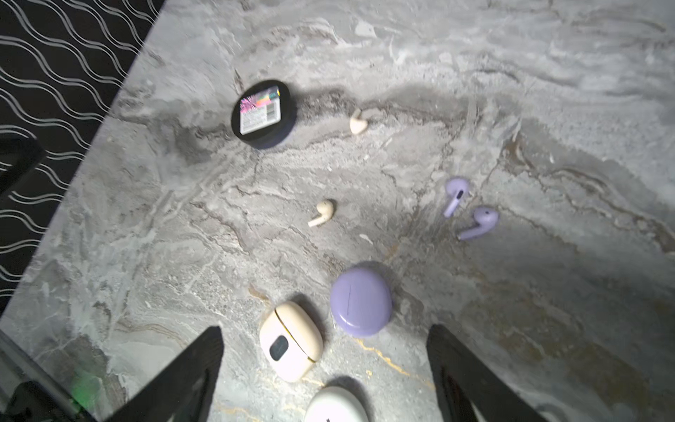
side offset the round lilac charging case at pixel column 359, row 292 - right by 25 mm
the cream case at pixel column 291, row 343 horizontal side vs hand - left
the cream earbud at pixel column 324, row 207 horizontal offset from tool tip - left by 4 mm
axial distance tip to the round lilac charging case at pixel column 359, row 292 - 80 mm
